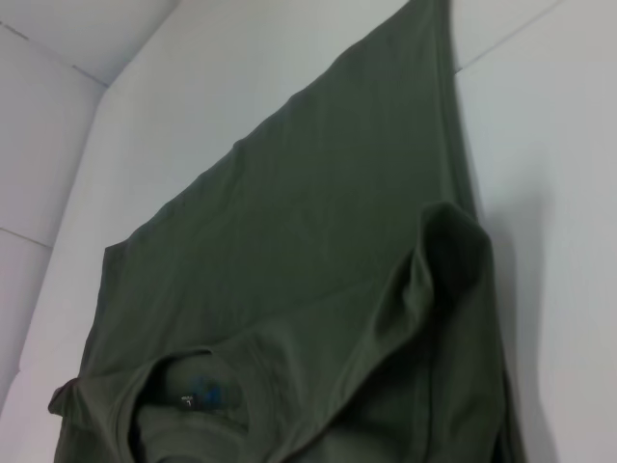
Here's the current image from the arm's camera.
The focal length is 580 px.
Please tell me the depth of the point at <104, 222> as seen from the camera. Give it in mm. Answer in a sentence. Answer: From the lens, the point at <104, 222> is about 832 mm away.
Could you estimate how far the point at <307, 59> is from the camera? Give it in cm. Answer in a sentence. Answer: The distance between the lens and the point at <307, 59> is 54.8 cm.
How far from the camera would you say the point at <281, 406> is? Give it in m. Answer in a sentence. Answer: Measured from the camera, the point at <281, 406> is 0.367 m away.
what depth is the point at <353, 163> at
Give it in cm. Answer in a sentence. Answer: The range from the camera to the point at <353, 163> is 42.1 cm.
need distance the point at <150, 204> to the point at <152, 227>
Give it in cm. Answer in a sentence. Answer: In the real scene, the point at <150, 204> and the point at <152, 227> are separated by 5.2 cm, point to point.
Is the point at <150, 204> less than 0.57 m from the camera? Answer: no
